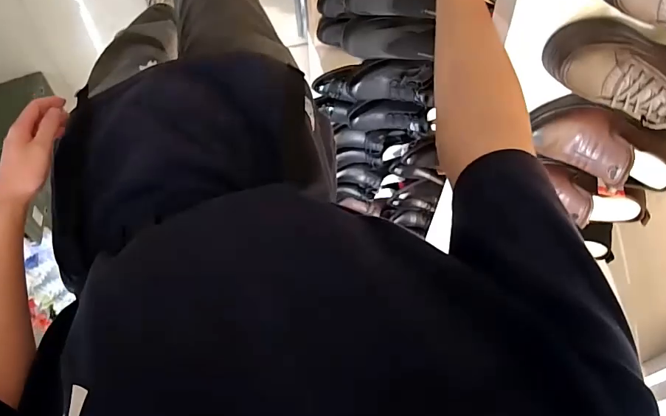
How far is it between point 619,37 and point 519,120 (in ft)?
0.674

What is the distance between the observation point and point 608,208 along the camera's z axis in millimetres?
580

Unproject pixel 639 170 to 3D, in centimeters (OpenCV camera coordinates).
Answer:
(42.6, -4.0, 51.9)

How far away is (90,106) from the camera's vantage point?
491 millimetres

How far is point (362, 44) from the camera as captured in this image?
80.3 centimetres

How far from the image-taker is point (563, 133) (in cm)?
54.0

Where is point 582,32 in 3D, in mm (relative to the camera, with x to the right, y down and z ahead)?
(280, -182, 415)

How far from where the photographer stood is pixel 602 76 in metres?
0.425

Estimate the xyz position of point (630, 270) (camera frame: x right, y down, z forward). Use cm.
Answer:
(65.1, 15.1, 82.6)

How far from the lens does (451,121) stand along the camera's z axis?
352 millimetres

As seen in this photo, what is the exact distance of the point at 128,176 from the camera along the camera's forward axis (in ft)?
1.334

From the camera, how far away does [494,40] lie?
0.391m

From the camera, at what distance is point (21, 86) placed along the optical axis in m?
1.156
